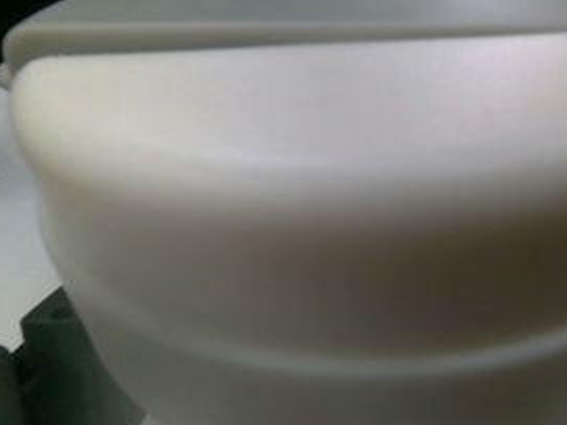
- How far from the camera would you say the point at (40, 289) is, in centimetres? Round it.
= 20
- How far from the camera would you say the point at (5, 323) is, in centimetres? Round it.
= 18
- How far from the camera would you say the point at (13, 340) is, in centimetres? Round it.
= 18
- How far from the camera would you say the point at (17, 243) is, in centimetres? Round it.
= 22
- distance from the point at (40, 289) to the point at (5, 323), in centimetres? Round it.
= 2
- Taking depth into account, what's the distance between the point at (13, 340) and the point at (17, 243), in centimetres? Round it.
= 6
